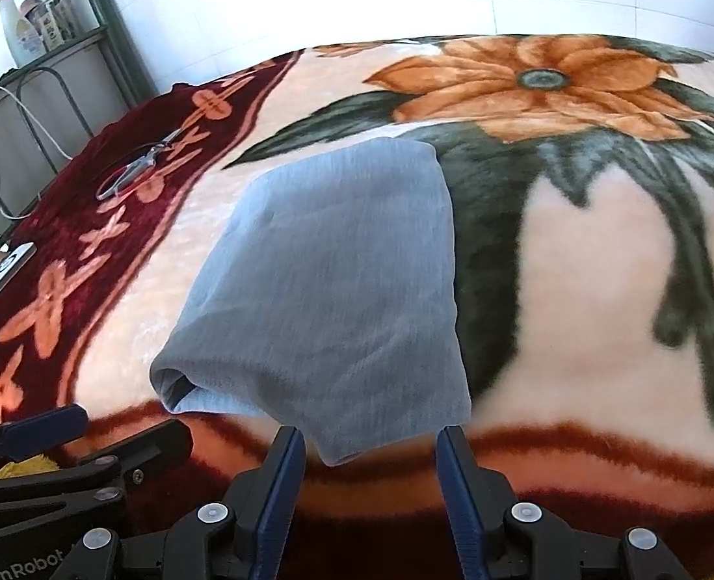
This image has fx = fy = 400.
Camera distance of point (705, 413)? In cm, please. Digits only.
14
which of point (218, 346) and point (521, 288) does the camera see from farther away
point (521, 288)
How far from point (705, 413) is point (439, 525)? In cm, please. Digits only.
15
